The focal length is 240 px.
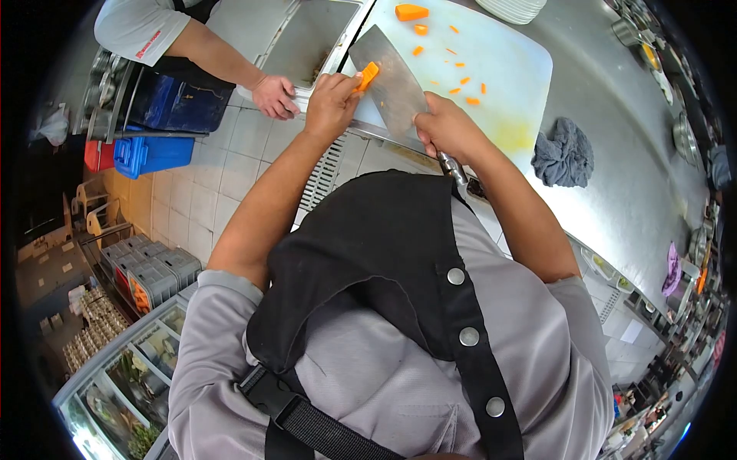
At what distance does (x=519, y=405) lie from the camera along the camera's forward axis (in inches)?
4.29

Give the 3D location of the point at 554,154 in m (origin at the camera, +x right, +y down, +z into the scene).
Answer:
(0.357, -0.169, 0.352)

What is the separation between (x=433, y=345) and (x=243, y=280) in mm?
211

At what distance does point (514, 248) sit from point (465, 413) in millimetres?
259

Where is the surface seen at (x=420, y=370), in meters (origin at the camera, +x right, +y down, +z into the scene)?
(0.028, 0.083, 0.131)

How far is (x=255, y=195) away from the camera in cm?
29.2

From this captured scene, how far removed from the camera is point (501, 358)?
137 millimetres

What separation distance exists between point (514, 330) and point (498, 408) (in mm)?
62

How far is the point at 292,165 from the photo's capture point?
0.326 m

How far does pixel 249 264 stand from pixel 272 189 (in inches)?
4.32

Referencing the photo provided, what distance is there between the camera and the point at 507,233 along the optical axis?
30.5cm

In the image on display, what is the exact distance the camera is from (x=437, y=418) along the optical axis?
0.360 feet

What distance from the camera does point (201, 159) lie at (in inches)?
47.12

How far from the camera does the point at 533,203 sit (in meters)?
0.259

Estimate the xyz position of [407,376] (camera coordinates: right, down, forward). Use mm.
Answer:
(19, 86, 130)

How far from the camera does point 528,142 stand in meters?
0.358
